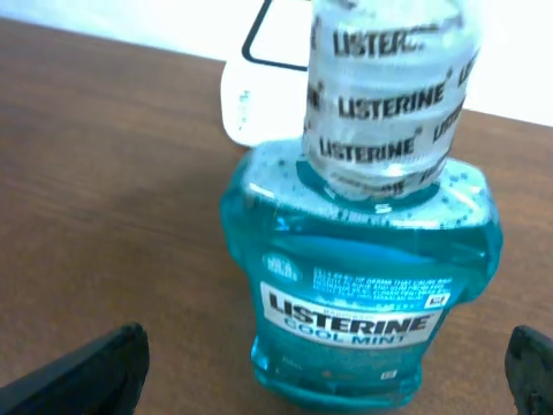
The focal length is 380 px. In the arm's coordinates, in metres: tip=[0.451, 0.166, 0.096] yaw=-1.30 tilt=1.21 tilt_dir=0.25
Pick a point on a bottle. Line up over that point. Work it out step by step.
Bottle: at (370, 265)
Going straight down, the gripper lands: below the picture
Gap right in the picture ≈ 0.010 m
Gap up in the picture ≈ 0.012 m
Picture right, in the arm's axes = (cos(yaw), sin(yaw)) = (cos(-1.30), sin(-1.30)) = (0.267, -0.964)
Picture up, in the arm's axes = (-sin(yaw), cos(yaw)) = (0.964, 0.267)
Move = gap right · picture right + gap up · picture up = 0.010 · (0.267, -0.964) + 0.012 · (0.964, 0.267) = (0.014, -0.006) m
New position = tip + move = (0.451, 0.166) + (0.014, -0.006) = (0.465, 0.160) m
Distance to move = √(0.014² + (-0.006)²) = 0.015 m
Lined up before moving (within 0.02 m)? 0.015 < 0.02, so yes
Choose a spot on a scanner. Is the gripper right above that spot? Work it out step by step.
Scanner: at (243, 98)
Going straight down, the gripper lands: below the picture
Gap right in the picture ≈ -0.063 m
Gap up in the picture ≈ 0.216 m
Picture right, in the arm's axes = (cos(yaw), sin(yaw)) = (cos(-1.30), sin(-1.30)) = (0.267, -0.964)
Picture up, in the arm's axes = (-sin(yaw), cos(yaw)) = (0.964, 0.267)
Move = gap right · picture right + gap up · picture up = -0.063 · (0.267, -0.964) + 0.216 · (0.964, 0.267) = (0.191, 0.118) m
New position = tip + move = (0.451, 0.166) + (0.191, 0.118) = (0.642, 0.284) m
Distance to move = √(0.191² + 0.118²) = 0.225 m
Lined up (within 0.02 m)? 0.225 ≥ 0.02, so no
